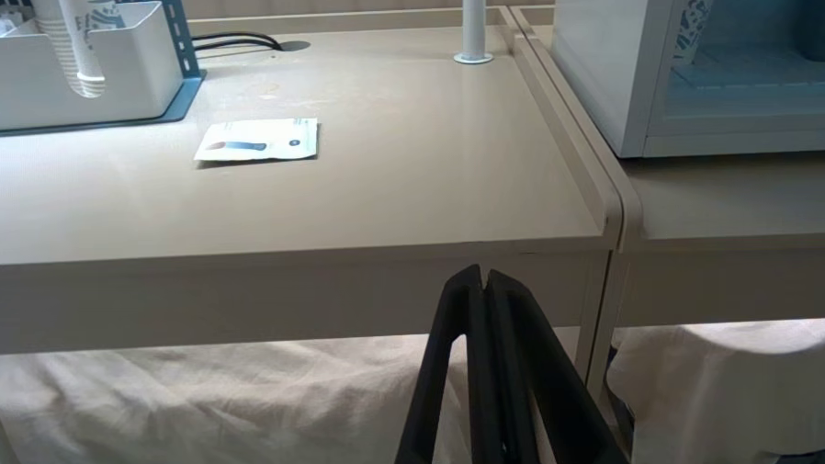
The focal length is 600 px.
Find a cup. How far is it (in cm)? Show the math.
Location: (90, 11)
Edge pixels: (71, 35), (123, 21)
Apparent span = sqrt((123 - 71)^2 + (35 - 21)^2) = 54 px
Actual span ≈ 5.7 cm
Depth = focal length * actual span / apparent span = 600 * 5.7 / 54 = 63.3 cm
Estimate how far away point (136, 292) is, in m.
0.50
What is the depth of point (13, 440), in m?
0.79
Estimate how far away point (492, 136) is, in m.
0.65
